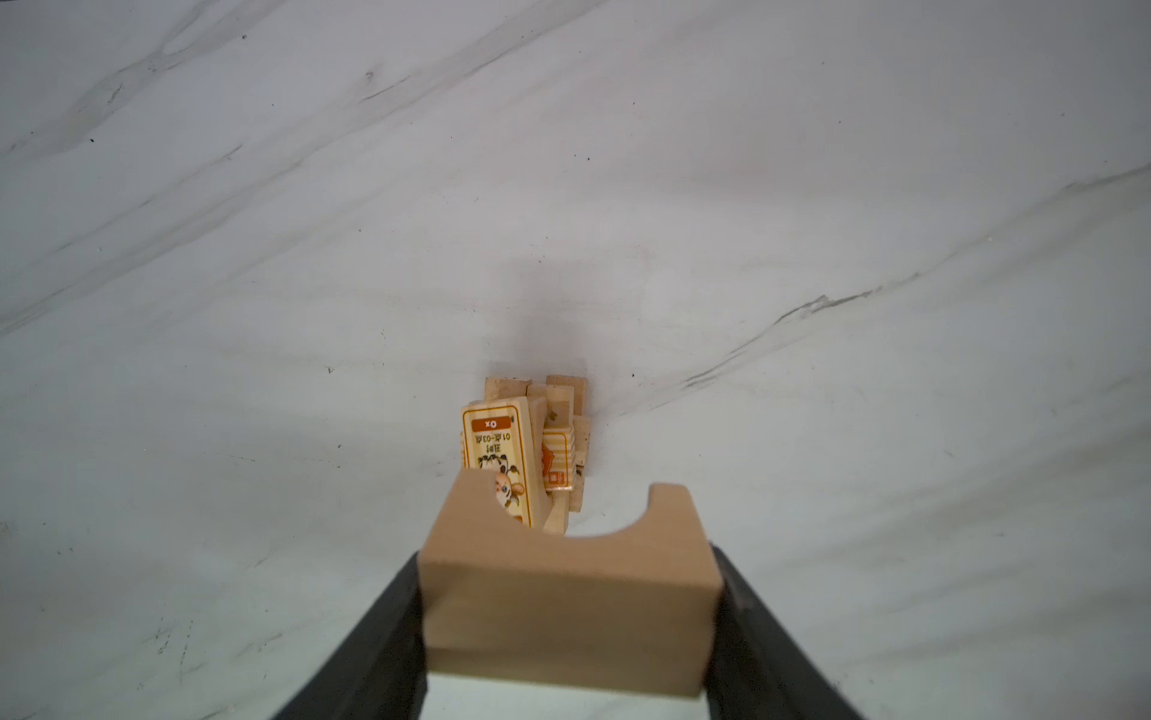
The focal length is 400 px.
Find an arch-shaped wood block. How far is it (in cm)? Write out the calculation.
Pixel: (541, 608)
Opposite edges: (418, 566), (719, 594)
Span in pixels = √((719 − 418)² + (594 − 566)²) = 302 px
True span ≈ 5.8 cm
Depth = focal length × true span / span in pixels = 400 × 5.8 / 302 = 7.7 cm
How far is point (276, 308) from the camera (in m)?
0.305
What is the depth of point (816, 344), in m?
0.238
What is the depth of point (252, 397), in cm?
30.7
